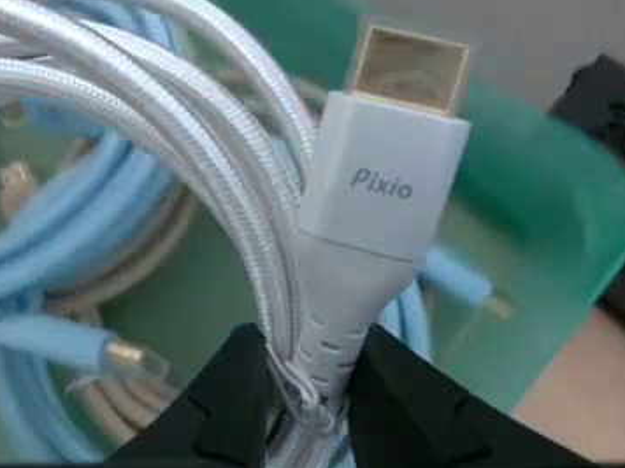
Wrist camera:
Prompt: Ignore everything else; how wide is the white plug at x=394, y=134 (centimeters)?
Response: 2.0 cm.

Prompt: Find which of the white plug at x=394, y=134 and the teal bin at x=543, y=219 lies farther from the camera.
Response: The teal bin.

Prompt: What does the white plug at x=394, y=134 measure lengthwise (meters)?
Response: 0.058 m.

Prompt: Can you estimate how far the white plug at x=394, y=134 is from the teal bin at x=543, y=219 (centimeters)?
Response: 14.0 cm.

